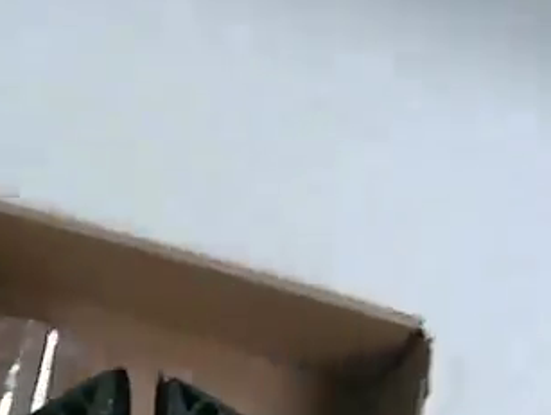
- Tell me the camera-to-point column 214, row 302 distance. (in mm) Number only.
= 266
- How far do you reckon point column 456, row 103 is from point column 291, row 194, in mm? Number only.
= 94
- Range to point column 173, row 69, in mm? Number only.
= 358
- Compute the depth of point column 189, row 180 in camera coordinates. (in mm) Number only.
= 328
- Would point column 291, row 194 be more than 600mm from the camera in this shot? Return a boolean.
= false
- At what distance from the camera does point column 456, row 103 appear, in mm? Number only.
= 377
